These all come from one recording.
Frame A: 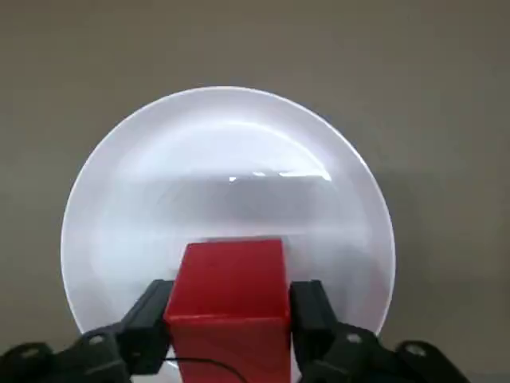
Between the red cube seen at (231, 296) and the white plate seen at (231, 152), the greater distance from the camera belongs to the white plate.
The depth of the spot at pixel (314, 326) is 0.105 m.
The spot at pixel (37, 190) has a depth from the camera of 0.195 m.
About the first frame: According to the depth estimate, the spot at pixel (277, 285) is 0.127 m from the camera.
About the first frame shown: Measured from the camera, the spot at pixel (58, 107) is 0.192 m away.
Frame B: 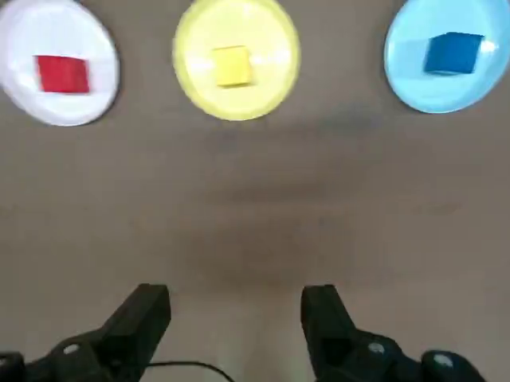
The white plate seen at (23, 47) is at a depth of 0.465 m.
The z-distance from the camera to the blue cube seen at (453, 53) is 0.431 m.
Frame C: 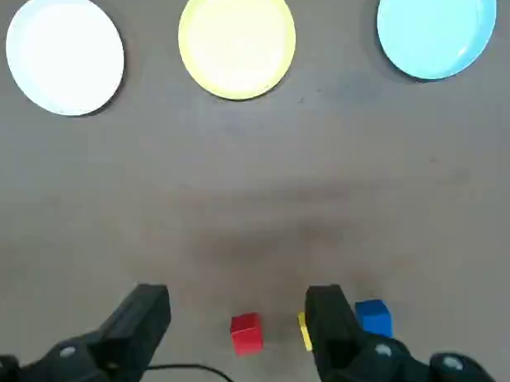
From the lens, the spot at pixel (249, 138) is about 0.547 m away.
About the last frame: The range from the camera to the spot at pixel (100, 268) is 0.590 m.
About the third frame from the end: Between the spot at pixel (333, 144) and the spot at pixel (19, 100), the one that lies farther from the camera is the spot at pixel (19, 100).
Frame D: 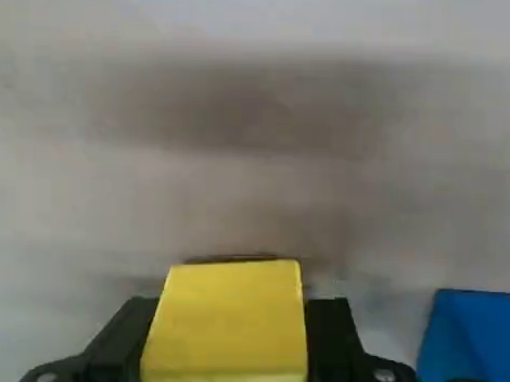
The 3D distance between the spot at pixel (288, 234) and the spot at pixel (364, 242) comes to 0.030 m.
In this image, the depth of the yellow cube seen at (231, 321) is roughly 0.127 m.
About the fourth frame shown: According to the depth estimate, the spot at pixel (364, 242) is 0.162 m from the camera.
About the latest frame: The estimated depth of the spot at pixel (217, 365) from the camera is 0.113 m.
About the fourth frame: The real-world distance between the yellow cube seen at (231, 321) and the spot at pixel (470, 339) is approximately 0.085 m.
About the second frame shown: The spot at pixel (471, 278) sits 0.601 m from the camera.
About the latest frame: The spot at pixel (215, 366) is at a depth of 0.113 m.
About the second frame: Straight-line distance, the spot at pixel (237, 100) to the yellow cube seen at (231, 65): 0.065 m.
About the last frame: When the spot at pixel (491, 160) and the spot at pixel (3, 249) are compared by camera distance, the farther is the spot at pixel (3, 249).
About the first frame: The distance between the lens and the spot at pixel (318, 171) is 0.169 m.
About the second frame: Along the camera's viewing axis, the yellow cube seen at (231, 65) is 0.430 m out.
